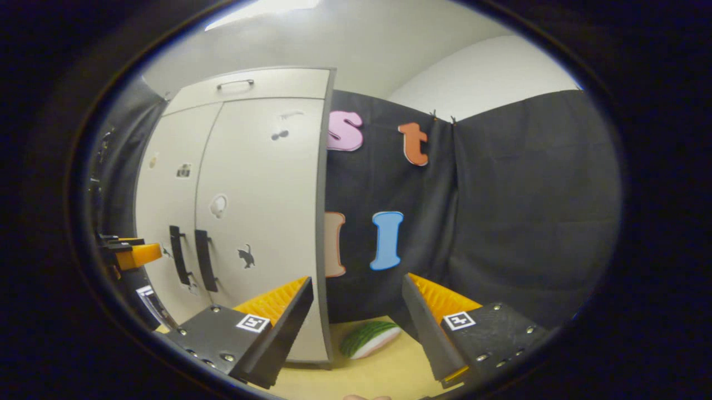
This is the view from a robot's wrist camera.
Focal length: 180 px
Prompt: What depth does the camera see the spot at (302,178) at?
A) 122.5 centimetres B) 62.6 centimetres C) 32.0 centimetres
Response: C)

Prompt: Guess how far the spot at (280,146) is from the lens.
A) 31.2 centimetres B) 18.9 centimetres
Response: A)

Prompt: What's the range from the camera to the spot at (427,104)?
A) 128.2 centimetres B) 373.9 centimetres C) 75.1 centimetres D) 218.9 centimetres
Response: A)

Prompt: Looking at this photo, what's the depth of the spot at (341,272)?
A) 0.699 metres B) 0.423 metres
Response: A)

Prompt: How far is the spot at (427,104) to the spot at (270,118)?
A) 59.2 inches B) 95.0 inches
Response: A)

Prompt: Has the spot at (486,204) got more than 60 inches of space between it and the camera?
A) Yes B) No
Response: B)

